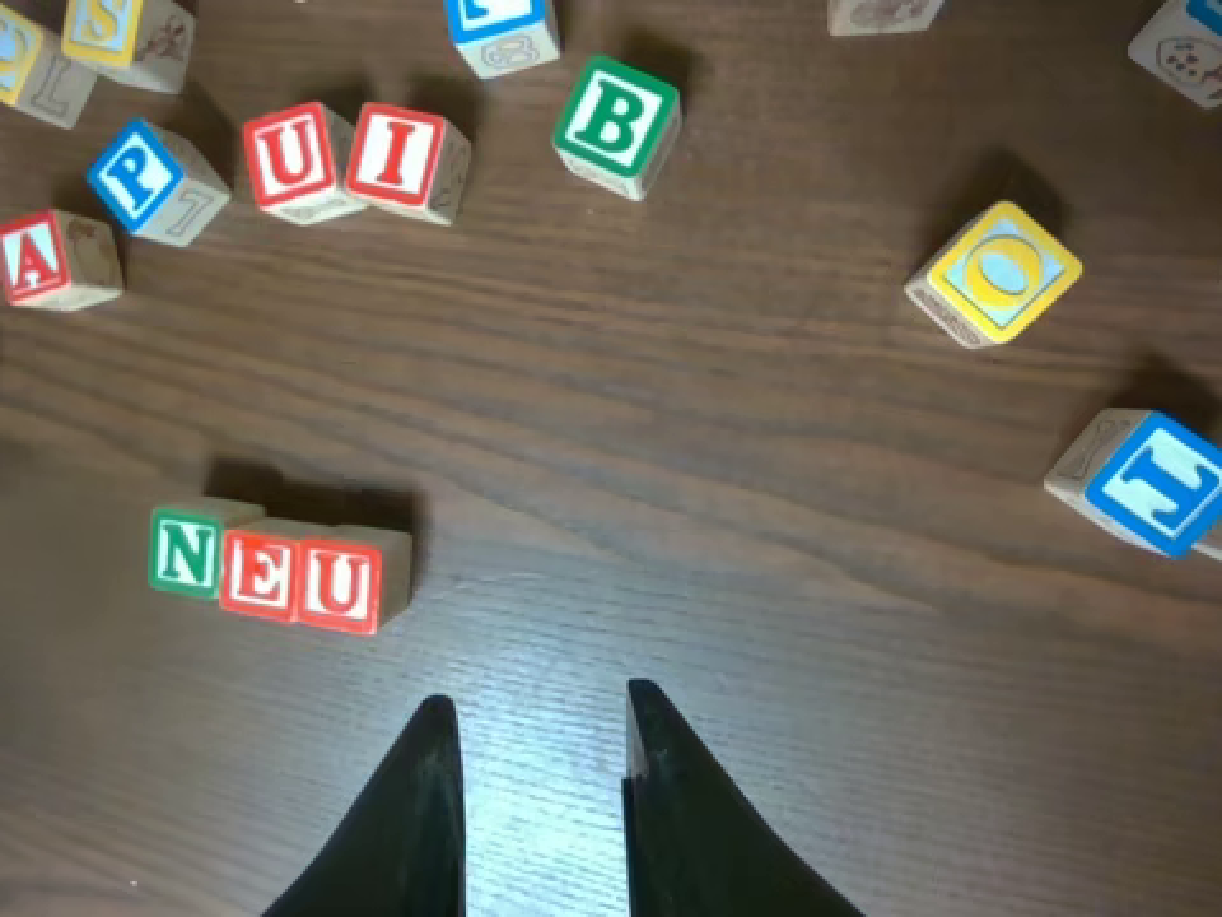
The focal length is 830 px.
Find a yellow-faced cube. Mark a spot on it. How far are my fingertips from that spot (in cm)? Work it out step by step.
Where the fingertips would meet: at (514, 758), depth ≈ 9.5 cm
Yellow-faced cube: at (1001, 271), depth ≈ 22.8 cm
Ahead = object depth - fingertip depth = 22.8 - 9.5 = 13.3 cm
Right of the fingertips ≈ 13.5 cm
Down from the fingertips ≈ -8.6 cm
Distance = √(ahead² + right² + down²) = √(13.3² + 13.5² + (-8.6)²) = 20.8 cm
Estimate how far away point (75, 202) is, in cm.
33.1
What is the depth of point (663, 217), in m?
0.28
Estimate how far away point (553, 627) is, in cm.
29.7
